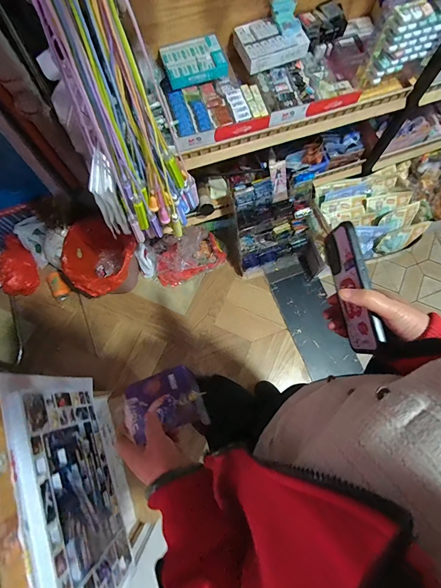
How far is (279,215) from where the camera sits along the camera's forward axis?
1171 millimetres

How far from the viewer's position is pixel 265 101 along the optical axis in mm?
893

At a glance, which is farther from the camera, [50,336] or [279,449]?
[50,336]

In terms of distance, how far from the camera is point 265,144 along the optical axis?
94.5cm

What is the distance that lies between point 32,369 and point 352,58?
158.5 centimetres

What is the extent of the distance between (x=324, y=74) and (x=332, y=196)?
1.484 ft

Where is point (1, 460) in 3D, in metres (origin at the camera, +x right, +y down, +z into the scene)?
(-0.350, 0.267, 0.514)

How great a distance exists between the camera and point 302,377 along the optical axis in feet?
4.215

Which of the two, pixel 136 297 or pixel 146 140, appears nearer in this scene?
pixel 146 140

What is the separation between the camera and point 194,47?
2.869ft

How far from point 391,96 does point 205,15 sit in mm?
570

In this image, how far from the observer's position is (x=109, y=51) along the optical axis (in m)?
0.520

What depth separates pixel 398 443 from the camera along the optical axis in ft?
0.635

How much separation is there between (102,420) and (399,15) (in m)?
1.272

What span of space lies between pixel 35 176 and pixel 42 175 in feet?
0.077

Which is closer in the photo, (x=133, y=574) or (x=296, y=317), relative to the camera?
(x=133, y=574)

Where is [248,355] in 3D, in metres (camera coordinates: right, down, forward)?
(0.114, 0.248, 1.295)

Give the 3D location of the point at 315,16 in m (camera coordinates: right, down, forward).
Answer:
(0.263, -0.765, 0.885)

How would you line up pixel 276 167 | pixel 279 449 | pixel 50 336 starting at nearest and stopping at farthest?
1. pixel 279 449
2. pixel 276 167
3. pixel 50 336

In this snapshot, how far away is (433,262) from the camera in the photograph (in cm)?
138.9

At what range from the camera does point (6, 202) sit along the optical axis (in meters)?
1.156

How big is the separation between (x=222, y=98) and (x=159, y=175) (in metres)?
0.302

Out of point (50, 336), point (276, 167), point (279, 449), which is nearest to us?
point (279, 449)
